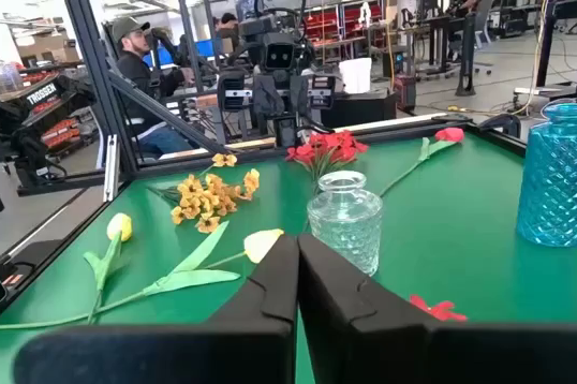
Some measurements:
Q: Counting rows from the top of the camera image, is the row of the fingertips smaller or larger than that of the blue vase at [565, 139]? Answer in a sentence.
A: The row number is larger for the fingertips.
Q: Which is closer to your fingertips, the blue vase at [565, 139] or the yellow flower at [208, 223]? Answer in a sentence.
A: It would be the blue vase.
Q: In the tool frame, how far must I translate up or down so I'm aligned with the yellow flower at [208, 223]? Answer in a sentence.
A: Shift 16.1 cm down.
